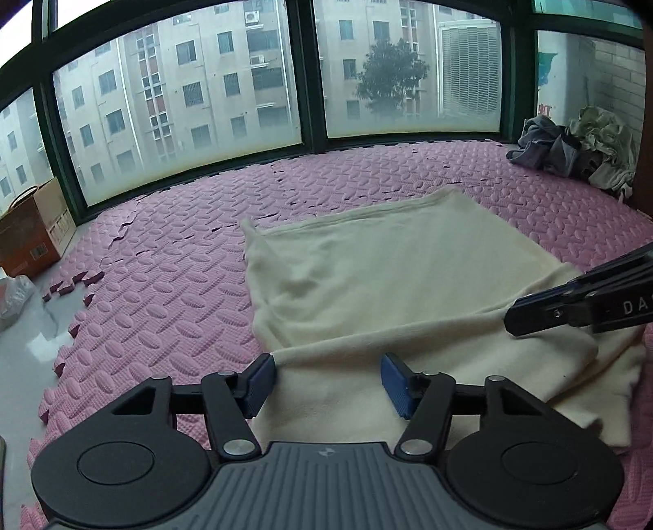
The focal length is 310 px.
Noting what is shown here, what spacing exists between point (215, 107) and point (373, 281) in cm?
56.3

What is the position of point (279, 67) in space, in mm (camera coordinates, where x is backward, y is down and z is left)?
(-523, -473, 105)

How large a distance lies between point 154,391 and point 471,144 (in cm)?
81.2

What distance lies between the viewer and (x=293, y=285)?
240mm

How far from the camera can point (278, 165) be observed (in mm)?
561

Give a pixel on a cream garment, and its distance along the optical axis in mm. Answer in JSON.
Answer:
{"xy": [407, 277], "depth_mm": 242}

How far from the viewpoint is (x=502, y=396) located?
0.083 metres

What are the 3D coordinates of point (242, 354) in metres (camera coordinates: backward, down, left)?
(-0.199, 0.046, 0.059)

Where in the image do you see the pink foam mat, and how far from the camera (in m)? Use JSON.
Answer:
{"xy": [171, 293], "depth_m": 0.265}

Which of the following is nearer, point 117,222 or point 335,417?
point 335,417

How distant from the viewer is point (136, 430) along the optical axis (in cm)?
5.6

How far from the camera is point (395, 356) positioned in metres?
0.133

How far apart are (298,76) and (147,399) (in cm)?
66.2

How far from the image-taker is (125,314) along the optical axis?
0.247 m

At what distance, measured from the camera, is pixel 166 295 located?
0.263 meters

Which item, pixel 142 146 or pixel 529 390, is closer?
pixel 529 390

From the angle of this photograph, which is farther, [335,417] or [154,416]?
[335,417]

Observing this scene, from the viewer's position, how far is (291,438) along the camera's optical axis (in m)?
0.128

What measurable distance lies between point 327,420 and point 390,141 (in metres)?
0.698
